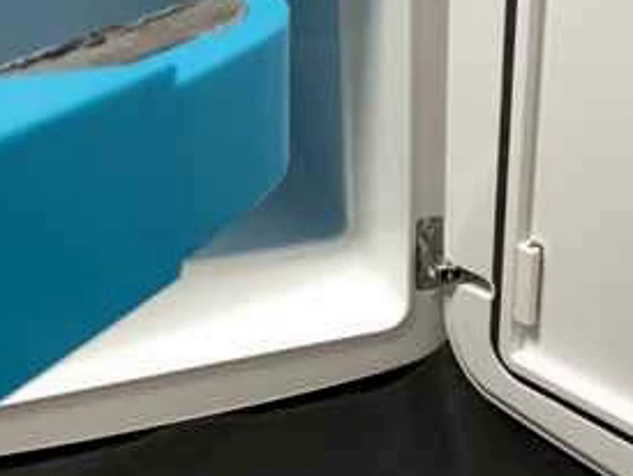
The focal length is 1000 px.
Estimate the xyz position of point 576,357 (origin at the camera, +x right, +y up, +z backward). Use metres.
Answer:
(0.098, -0.044, -0.386)

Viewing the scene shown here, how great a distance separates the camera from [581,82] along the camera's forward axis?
34.3 centimetres

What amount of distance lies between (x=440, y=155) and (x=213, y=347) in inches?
5.00

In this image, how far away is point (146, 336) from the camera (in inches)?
17.53

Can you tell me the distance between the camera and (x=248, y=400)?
1.450 feet

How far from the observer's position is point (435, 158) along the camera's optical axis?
0.407 metres

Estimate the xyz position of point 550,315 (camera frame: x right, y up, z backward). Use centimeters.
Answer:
(8.9, -2.9, -39.0)

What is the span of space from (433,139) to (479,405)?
0.116 meters

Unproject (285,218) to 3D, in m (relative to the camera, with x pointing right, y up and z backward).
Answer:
(-0.016, 0.010, -0.520)

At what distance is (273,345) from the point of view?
43.6 cm

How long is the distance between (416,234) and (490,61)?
9.1cm

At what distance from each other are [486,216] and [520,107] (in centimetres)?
4.9

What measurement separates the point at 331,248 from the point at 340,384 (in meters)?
0.076

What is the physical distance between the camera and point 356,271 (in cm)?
47.8

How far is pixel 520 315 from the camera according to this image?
1.295 ft

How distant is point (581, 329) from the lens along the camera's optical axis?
0.381 m

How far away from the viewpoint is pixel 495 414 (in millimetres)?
429
